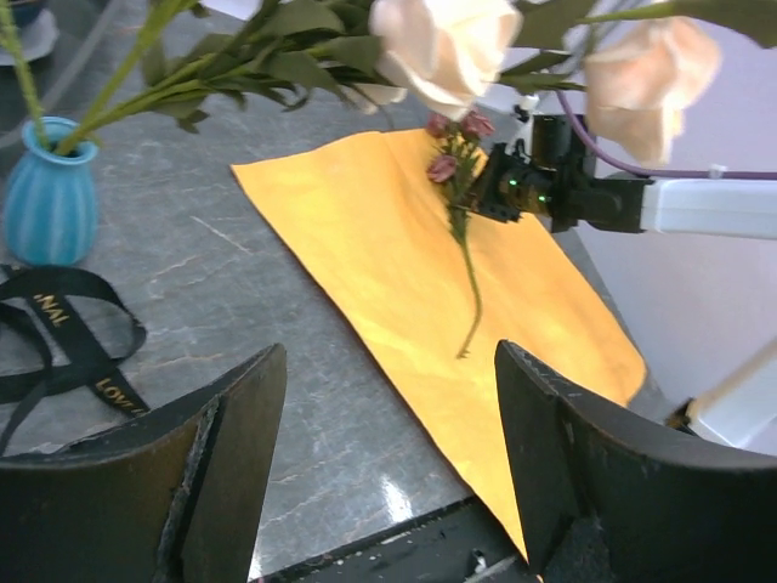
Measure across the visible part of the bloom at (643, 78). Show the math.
Actual span ≈ 3.5 cm
Edge pixels: (595, 52), (690, 104)
Apparent span = √((690 - 595)² + (104 - 52)²) = 108 px
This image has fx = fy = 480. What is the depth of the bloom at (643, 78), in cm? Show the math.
Depth = focal length × actual span / apparent span = 480 × 3.5 / 108 = 15.6 cm
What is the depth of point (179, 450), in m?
0.075
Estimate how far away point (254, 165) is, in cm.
55.7
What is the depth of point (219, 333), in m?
0.432
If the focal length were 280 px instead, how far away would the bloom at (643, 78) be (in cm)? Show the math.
Depth = focal length × actual span / apparent span = 280 × 3.5 / 108 = 9.1 cm
